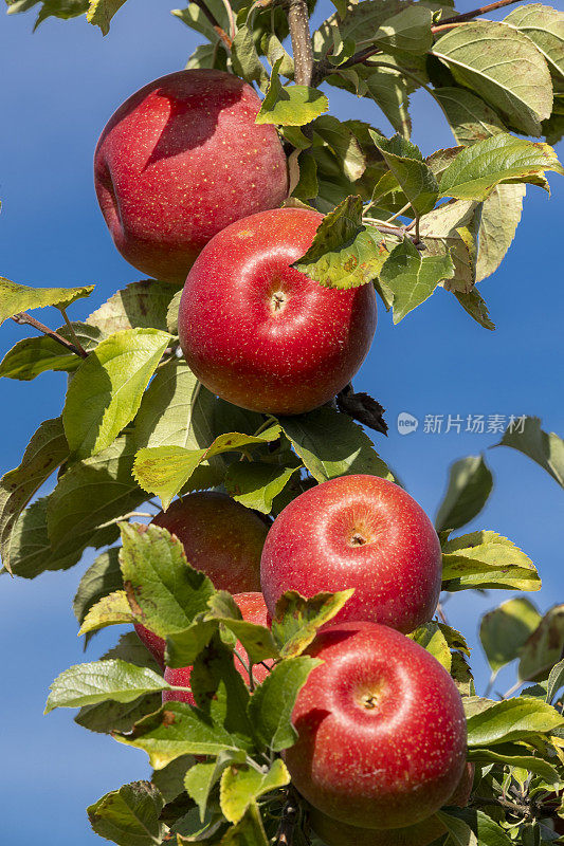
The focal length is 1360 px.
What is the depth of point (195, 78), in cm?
56.4
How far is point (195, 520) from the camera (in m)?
0.530
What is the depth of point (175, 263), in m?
0.560
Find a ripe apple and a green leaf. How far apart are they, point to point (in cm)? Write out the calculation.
Ripe apple: pixel (185, 167), depth ≈ 54.1 cm
Green leaf: pixel (185, 461), depth ≈ 49.3 cm
Gap in the image plane ≈ 11.6 cm
Depth gap = 54.1 - 49.3 = 4.8 cm
Total distance = √(gap in the image plane² + depth gap²) = √(11.6² + 4.8²) = 12.6 cm
